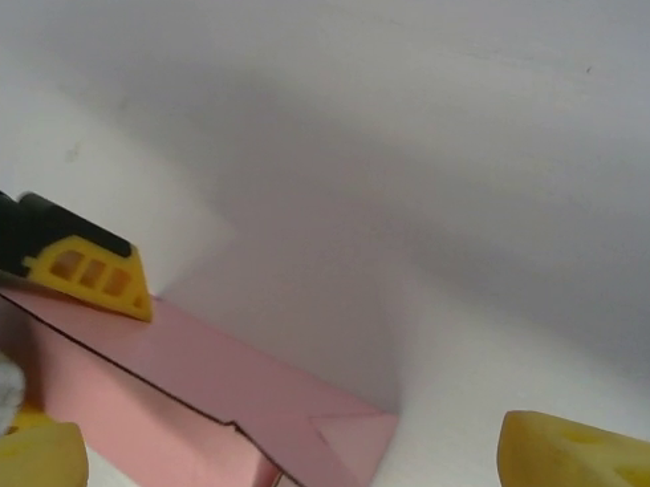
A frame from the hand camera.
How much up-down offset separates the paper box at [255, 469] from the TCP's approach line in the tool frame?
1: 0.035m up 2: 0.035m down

2

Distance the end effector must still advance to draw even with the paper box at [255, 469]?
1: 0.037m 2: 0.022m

2

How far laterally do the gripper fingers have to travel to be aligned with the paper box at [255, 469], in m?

0.007m left

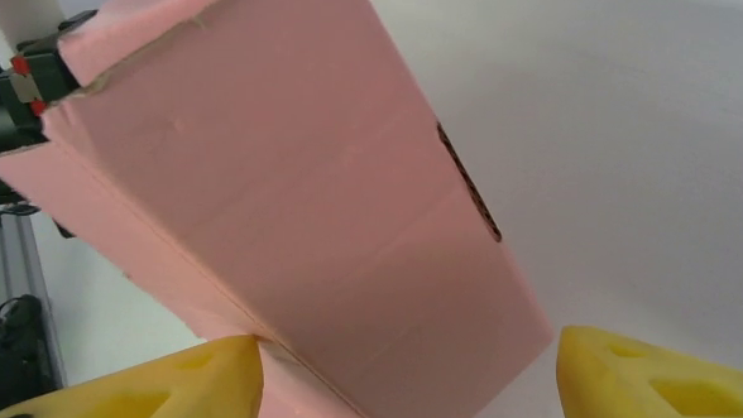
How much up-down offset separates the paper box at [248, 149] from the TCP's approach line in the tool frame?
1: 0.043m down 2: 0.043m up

2

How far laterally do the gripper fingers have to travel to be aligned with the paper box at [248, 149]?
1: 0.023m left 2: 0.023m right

1

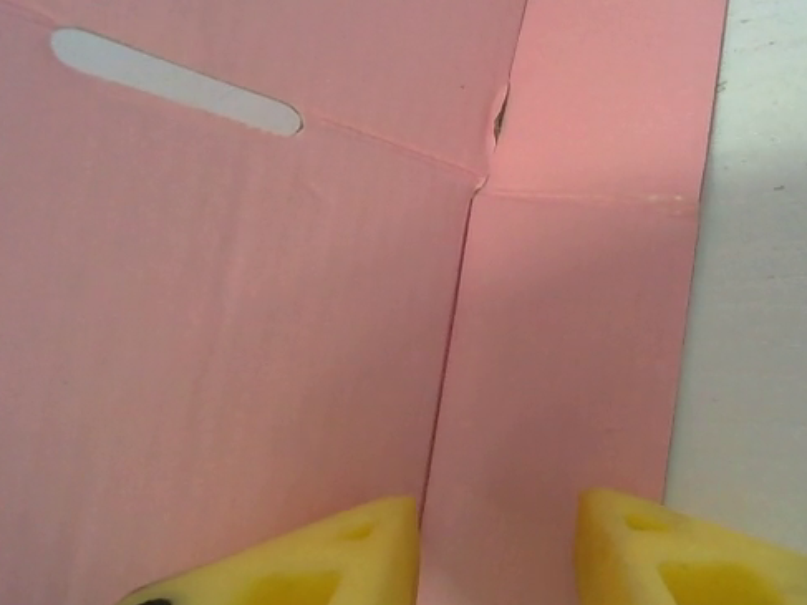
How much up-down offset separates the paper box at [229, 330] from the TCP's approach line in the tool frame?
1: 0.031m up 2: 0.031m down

1

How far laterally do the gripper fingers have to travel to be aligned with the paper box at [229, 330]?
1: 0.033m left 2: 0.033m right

1

